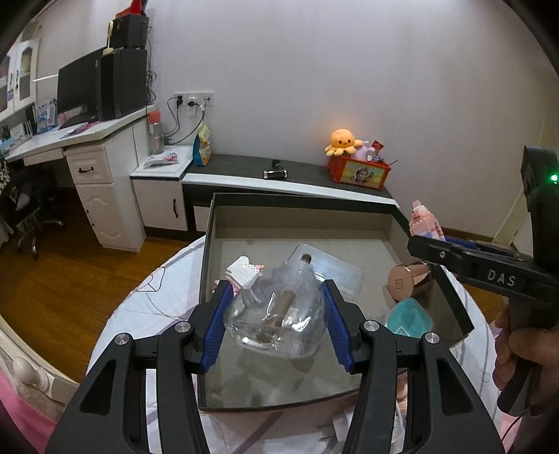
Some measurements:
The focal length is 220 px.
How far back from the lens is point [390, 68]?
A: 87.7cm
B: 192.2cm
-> A
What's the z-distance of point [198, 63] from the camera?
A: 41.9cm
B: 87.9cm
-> B
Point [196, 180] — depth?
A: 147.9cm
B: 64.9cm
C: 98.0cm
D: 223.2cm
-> C
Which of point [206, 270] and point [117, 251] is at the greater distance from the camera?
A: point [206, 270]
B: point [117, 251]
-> B
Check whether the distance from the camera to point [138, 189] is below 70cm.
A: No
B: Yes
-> A
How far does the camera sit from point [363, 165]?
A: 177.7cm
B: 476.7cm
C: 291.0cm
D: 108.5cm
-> D
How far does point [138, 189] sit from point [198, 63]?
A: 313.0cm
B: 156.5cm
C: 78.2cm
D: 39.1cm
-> C
